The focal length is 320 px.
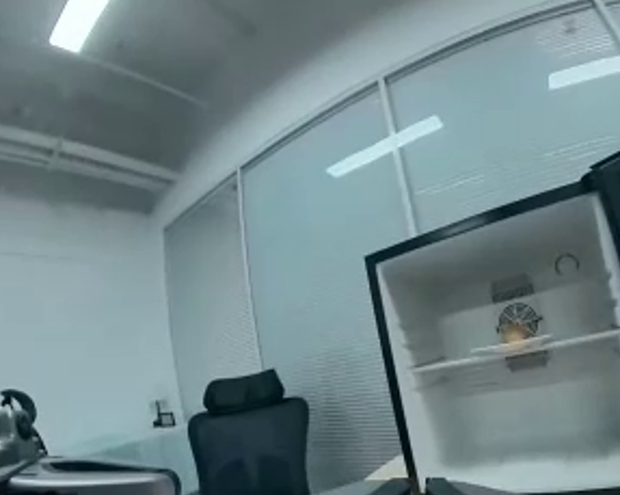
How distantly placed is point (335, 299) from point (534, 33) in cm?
156.7

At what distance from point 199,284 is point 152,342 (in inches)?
30.34

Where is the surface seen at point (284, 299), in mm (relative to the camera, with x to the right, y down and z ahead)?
(-149, 283, 1851)

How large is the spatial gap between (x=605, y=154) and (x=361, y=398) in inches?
57.94

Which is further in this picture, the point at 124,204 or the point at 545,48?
the point at 124,204

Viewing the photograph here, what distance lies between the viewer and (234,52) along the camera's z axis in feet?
9.011

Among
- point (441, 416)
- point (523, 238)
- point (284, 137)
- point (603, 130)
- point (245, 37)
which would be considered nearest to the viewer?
point (523, 238)

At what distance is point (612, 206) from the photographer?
28.1 cm

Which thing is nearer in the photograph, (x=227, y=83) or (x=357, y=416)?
(x=357, y=416)

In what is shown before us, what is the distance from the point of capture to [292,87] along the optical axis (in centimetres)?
214.1

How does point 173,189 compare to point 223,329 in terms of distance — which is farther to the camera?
point 173,189

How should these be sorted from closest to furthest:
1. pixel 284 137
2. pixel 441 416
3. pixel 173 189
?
1. pixel 441 416
2. pixel 284 137
3. pixel 173 189

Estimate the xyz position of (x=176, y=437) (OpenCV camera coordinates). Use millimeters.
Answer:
(-992, 1228, 2044)

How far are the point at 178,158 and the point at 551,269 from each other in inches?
125.79

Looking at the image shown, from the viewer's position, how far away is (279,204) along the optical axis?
2.008 m

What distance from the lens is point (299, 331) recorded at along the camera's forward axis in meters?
1.737

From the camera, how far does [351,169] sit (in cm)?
167.8

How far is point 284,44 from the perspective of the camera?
232.1 cm

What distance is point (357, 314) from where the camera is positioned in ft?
4.904

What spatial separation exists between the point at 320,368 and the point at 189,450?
126.7cm

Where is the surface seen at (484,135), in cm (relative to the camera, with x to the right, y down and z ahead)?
(69.2, -50.3, 123.0)

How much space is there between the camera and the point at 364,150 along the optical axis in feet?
5.405

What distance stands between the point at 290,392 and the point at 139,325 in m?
1.710
